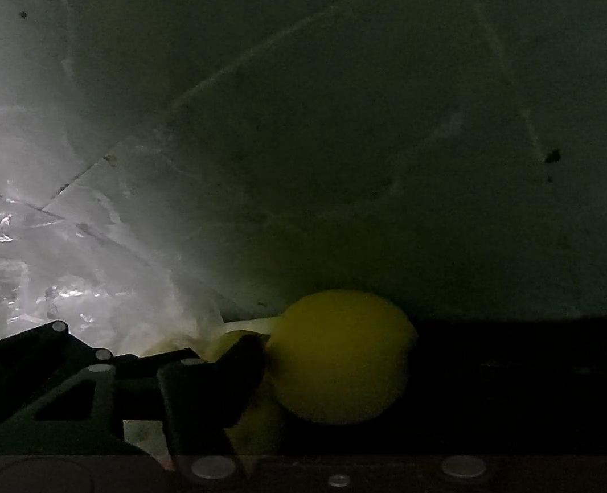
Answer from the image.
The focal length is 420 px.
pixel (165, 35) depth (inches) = 3.8
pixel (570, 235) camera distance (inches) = 4.0
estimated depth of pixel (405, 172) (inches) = 4.2
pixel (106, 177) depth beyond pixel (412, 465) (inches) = 4.2
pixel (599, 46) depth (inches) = 2.4
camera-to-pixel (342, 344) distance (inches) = 5.6
